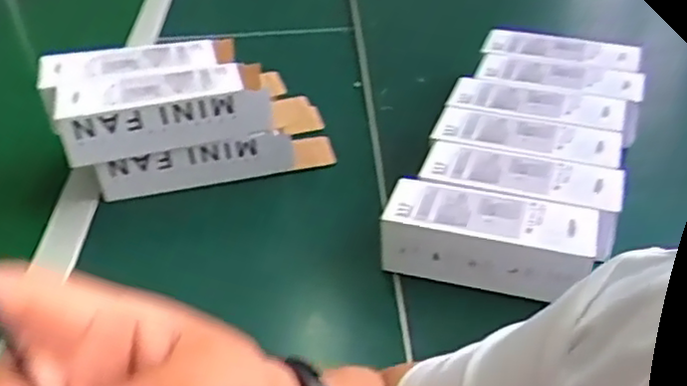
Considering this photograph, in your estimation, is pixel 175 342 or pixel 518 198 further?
pixel 518 198

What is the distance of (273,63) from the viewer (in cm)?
105.8

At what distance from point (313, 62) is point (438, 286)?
53.9cm

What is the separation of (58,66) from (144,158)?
5.18 inches

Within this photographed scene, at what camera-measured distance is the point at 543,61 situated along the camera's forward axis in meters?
0.805

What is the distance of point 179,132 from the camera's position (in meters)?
0.698

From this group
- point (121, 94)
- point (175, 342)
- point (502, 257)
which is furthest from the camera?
point (121, 94)

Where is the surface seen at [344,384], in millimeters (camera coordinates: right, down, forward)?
(1, 111, 409)

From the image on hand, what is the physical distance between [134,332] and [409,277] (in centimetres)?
42.9

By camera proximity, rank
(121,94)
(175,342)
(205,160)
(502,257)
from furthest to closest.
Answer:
(205,160)
(121,94)
(502,257)
(175,342)

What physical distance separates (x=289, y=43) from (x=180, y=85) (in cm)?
39.4

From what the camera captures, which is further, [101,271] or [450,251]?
[101,271]

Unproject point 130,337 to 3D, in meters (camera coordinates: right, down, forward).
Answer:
(-0.067, 0.046, 0.221)

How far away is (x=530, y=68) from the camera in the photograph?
0.796m

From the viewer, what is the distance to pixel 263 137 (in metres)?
0.730

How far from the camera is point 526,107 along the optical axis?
733 millimetres

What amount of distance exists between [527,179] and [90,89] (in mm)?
429

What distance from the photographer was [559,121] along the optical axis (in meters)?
0.707

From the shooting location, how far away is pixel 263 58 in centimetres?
105.7

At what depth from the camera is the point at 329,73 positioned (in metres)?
1.081

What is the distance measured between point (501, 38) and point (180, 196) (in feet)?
1.374

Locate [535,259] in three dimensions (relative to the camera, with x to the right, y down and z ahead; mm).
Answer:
(156, 54, 572)

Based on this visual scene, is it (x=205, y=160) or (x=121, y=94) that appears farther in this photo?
(x=205, y=160)
